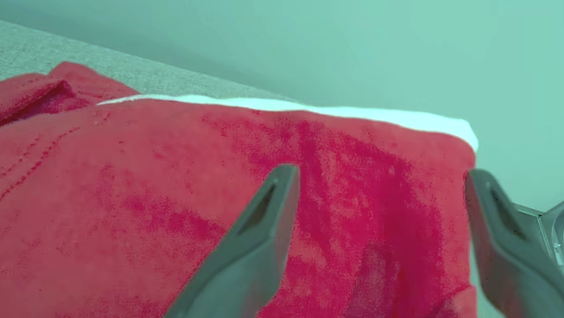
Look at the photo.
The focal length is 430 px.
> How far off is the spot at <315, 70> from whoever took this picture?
0.578 m
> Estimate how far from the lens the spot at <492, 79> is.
0.554 m
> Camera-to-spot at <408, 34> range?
0.517 m
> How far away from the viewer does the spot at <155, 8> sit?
0.525 m
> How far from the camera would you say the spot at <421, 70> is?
0.559 m
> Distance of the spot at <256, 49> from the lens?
0.562 m
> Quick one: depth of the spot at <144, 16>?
0.537 m
